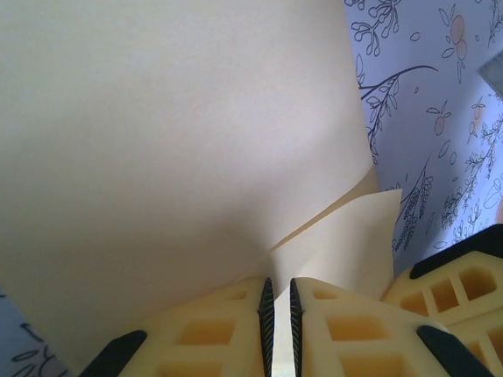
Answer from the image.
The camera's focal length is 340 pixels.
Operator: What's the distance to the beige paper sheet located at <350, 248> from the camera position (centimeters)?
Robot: 12
